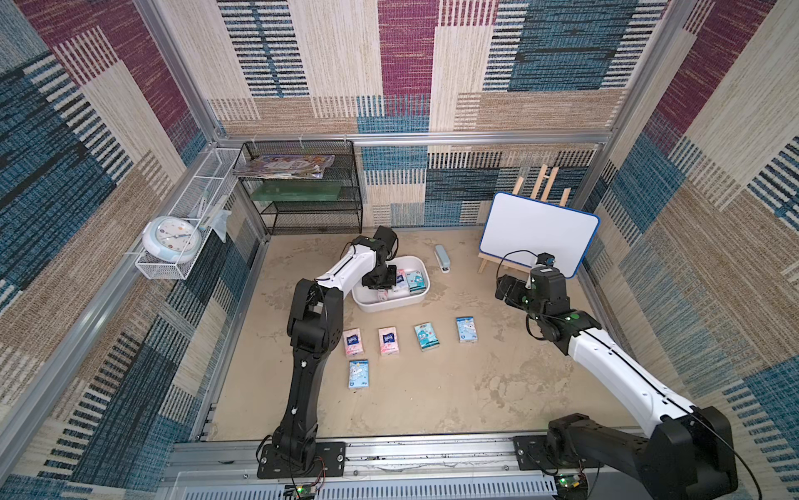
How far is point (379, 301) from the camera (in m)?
0.98
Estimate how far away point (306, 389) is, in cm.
62.0
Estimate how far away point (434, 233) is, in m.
1.23
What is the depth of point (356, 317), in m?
1.00
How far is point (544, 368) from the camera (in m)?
0.89
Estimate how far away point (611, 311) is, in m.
1.01
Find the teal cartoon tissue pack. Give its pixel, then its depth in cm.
(427, 338), 91.6 cm
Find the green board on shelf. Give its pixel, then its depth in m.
(269, 190), 1.005 m
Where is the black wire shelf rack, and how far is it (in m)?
(343, 216), 1.214 m
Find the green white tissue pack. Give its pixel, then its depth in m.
(415, 280), 1.043 m
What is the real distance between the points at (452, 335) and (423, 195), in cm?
51.5
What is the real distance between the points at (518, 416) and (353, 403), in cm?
43.0
